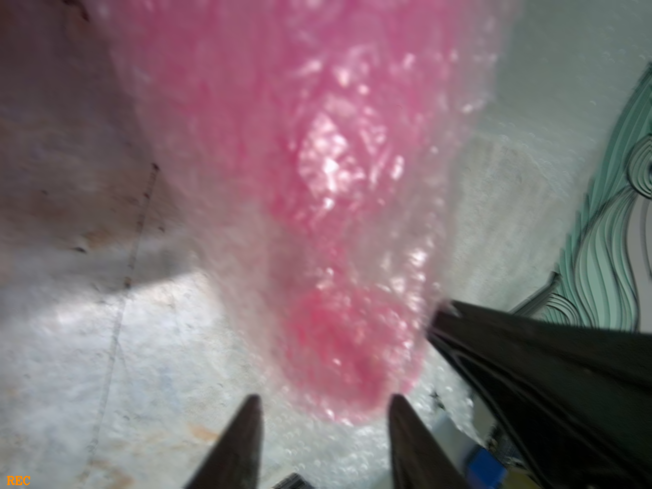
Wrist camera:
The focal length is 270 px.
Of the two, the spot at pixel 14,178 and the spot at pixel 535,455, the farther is the spot at pixel 535,455.
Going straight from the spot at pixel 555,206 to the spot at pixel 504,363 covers 40.2 cm.
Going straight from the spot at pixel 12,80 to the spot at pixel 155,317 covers 8.4 cm.
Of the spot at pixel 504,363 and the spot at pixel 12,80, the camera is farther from the spot at pixel 504,363.
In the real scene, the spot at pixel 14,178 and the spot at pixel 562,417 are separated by 17.8 cm, point to point.
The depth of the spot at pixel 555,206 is 38.9 cm.
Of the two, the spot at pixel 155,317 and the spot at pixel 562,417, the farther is the spot at pixel 155,317.
